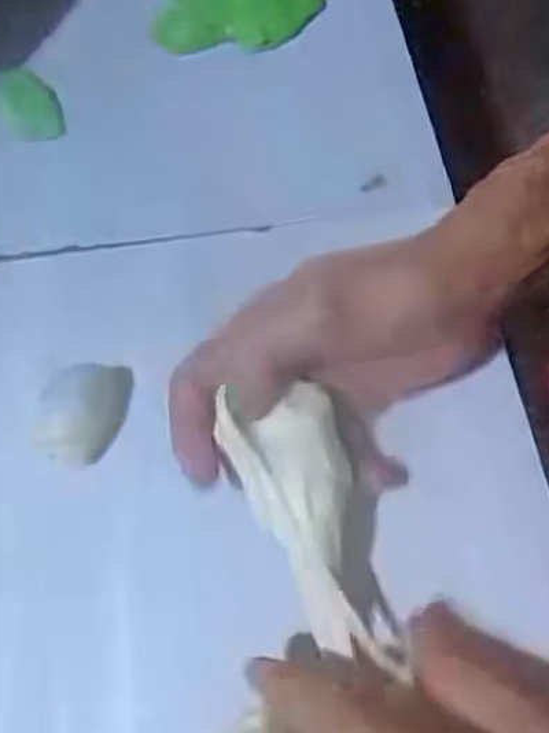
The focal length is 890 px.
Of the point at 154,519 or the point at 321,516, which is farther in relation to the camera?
the point at 154,519

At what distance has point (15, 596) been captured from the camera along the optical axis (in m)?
0.461

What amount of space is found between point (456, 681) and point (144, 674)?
0.655ft

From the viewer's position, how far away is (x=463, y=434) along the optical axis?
0.398 metres

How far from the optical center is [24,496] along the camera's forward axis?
18.24 inches

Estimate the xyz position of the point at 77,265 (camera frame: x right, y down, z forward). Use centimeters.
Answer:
(-10.3, -5.3, 45.7)

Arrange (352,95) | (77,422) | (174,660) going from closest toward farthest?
(77,422) < (174,660) < (352,95)

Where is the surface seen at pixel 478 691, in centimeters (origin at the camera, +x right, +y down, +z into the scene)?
(6.8, 10.8, 31.3)

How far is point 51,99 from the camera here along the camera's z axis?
1.664ft

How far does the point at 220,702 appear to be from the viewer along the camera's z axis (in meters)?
0.461

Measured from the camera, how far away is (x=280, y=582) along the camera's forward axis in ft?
1.551

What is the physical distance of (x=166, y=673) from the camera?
1.523 feet

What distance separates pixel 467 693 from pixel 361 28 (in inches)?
15.99

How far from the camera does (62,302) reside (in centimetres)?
46.0

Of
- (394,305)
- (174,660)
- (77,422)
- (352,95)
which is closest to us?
(394,305)

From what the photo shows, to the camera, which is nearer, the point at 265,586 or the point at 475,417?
the point at 475,417

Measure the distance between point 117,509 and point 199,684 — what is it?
0.096 meters

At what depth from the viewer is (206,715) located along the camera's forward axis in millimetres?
459

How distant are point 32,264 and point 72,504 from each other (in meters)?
0.127

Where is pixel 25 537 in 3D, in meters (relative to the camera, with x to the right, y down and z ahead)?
(-0.128, 0.087, 0.463)

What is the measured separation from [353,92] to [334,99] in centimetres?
1.4

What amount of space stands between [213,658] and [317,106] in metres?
0.354

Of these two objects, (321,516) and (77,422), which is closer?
(321,516)
